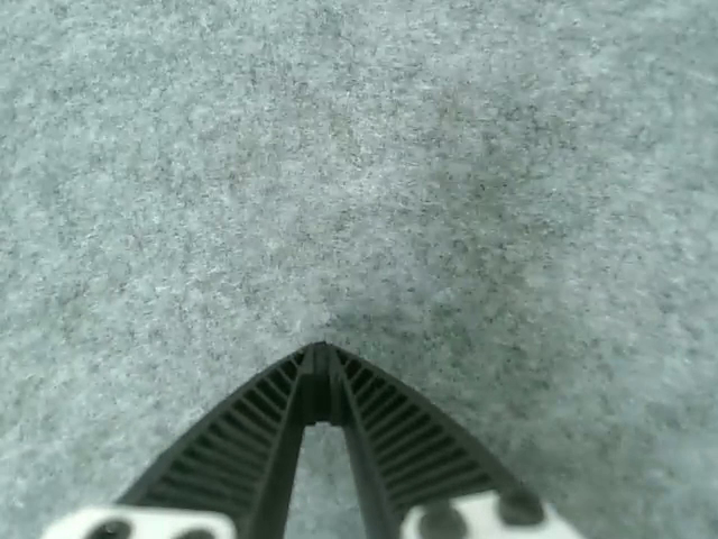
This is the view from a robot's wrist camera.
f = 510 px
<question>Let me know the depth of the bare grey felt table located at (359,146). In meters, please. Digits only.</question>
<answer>0.171</answer>
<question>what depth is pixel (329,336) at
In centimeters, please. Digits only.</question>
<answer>15.4</answer>
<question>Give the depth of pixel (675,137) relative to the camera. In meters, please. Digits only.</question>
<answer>0.166</answer>
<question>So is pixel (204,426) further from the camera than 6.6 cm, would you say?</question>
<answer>Yes</answer>
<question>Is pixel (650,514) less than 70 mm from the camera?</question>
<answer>No</answer>
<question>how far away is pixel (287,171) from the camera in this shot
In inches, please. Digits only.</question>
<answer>6.7</answer>
